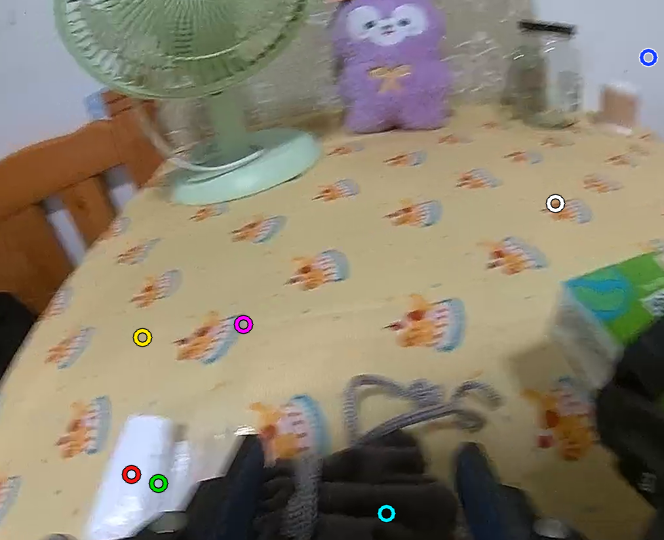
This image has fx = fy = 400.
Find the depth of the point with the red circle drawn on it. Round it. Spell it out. five inches
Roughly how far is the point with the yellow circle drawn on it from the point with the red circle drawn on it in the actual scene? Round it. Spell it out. four inches
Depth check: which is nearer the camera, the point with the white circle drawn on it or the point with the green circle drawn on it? the point with the green circle drawn on it
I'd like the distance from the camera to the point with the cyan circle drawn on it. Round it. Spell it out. four inches
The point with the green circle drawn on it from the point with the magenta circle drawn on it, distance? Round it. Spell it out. four inches
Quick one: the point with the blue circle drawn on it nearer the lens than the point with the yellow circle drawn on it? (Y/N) N
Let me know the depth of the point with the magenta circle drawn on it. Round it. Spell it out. nine inches
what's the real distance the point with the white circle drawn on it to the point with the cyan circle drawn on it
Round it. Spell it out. eleven inches
